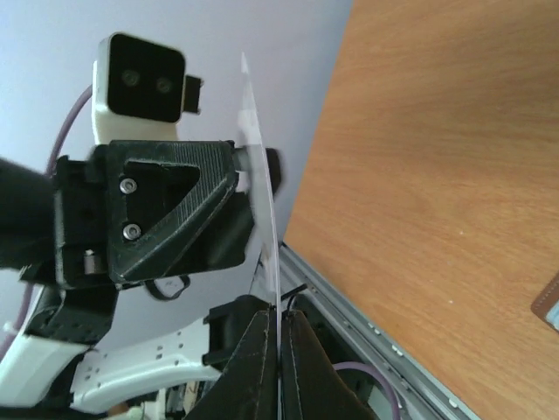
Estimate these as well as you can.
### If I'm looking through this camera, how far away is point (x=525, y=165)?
Depth: 26.1 cm.

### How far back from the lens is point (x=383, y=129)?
It's 43.7 cm away.

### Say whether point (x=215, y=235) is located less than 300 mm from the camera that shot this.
yes

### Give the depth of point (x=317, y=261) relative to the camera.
Looks like 52.3 cm.

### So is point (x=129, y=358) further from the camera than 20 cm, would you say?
yes

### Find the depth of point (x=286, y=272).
61.2 cm, roughly.

